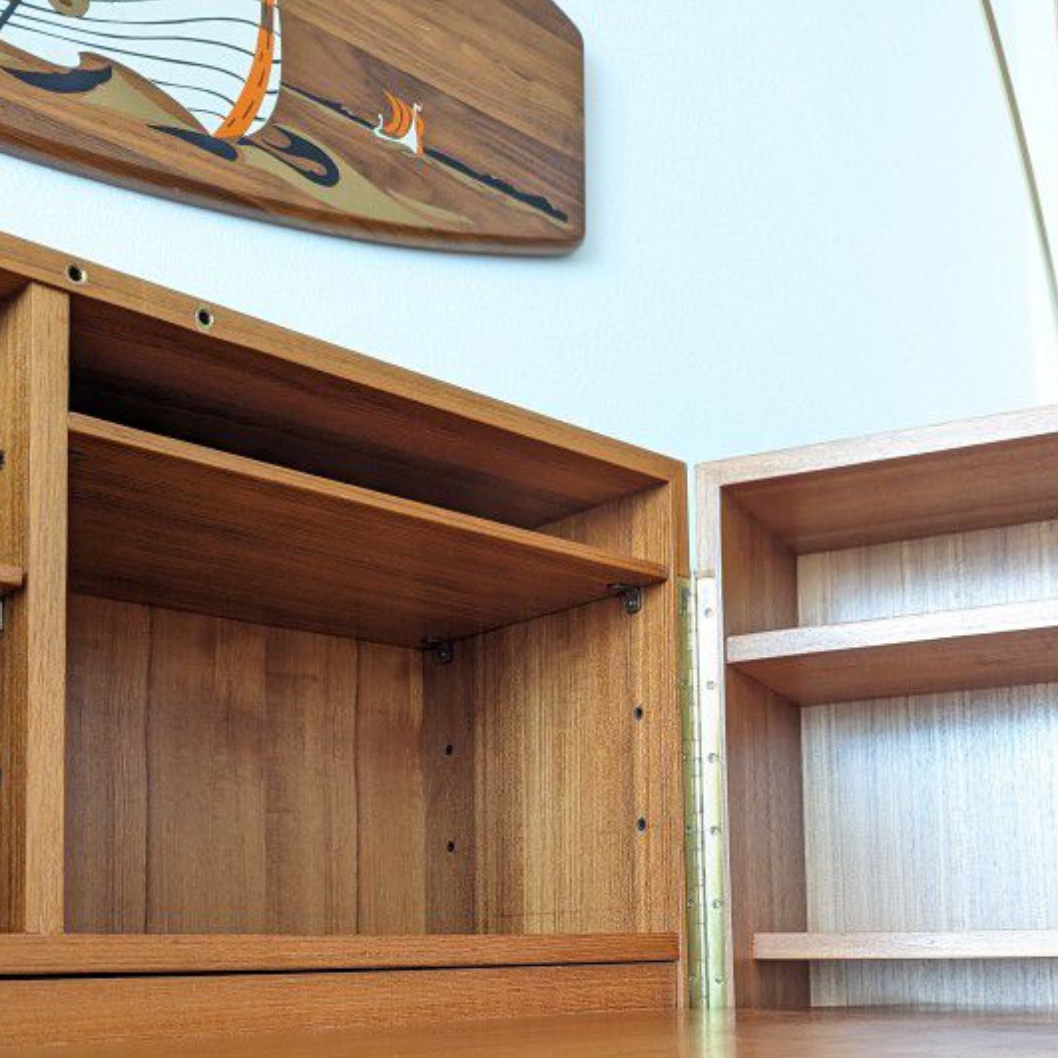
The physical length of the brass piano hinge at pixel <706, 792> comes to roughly 31 cm.
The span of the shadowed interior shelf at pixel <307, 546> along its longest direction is 40 cm.
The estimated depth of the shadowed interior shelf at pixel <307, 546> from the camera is 141 cm.
